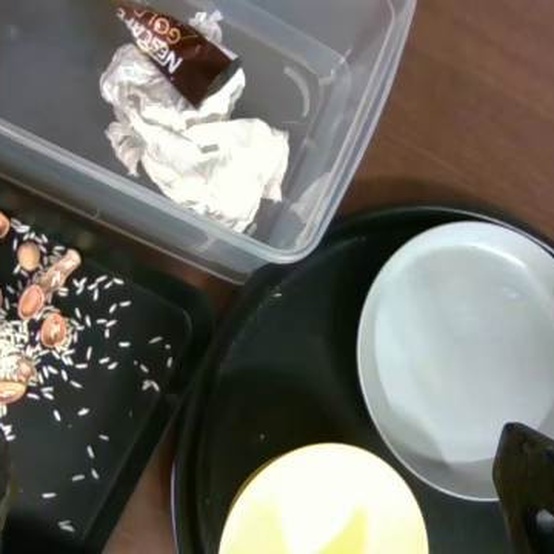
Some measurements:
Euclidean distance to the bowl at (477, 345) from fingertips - 12.1 in.
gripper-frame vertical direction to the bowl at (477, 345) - Down.
